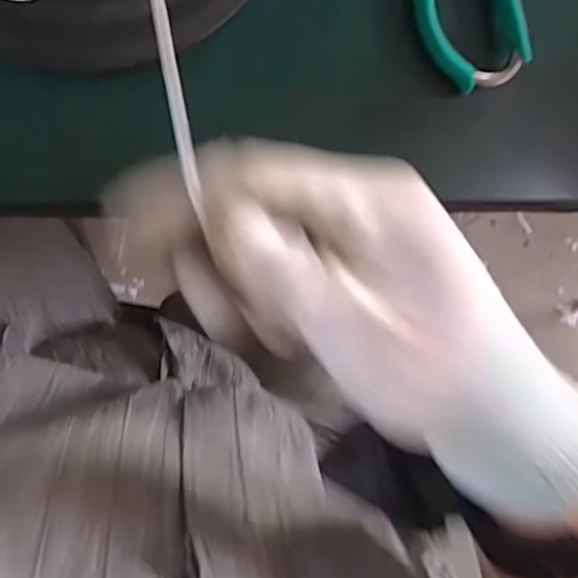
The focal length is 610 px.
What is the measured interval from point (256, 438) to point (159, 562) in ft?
0.31

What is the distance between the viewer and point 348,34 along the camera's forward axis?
0.28m

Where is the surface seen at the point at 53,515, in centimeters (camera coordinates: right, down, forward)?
(-9.2, 8.4, 24.7)

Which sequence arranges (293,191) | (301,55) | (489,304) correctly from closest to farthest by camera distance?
(293,191) < (489,304) < (301,55)

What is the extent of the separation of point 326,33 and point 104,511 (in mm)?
229

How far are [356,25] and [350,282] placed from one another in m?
0.16

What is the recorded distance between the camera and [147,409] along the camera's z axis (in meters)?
0.33

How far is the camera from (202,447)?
1.037ft

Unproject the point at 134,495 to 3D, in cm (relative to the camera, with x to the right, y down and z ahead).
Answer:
(-6.8, 8.4, 27.7)

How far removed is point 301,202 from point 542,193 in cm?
20.1

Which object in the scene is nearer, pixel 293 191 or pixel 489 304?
pixel 293 191

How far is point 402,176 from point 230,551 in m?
0.17

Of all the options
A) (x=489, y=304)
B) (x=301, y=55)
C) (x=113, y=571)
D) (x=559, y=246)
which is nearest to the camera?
(x=489, y=304)

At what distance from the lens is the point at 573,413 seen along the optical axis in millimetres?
228

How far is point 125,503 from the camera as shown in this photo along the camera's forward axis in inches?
10.68

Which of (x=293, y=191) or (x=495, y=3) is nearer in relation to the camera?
(x=293, y=191)

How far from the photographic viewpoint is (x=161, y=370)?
427 mm

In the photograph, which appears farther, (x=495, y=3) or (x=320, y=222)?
(x=495, y=3)

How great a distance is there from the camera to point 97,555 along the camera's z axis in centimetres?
24.2

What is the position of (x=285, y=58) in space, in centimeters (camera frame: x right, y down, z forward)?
(-0.1, -10.8, 27.6)

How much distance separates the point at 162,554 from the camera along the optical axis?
25.9 centimetres

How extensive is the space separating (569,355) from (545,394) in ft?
3.92

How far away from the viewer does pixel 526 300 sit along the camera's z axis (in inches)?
49.58
